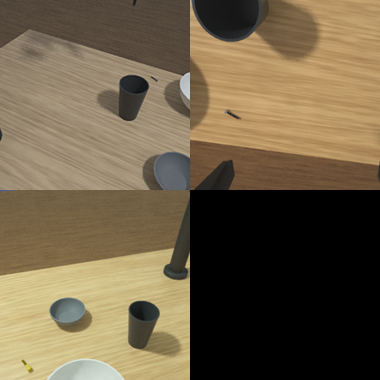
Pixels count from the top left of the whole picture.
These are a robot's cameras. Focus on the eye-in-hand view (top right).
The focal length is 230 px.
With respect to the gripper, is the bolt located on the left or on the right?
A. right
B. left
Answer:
B
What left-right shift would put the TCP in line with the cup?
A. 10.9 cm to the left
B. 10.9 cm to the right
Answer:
A
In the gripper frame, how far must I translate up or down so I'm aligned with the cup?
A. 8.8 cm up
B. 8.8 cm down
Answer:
A
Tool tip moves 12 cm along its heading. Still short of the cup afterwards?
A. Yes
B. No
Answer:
A
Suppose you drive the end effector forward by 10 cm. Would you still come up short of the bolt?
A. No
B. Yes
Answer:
B
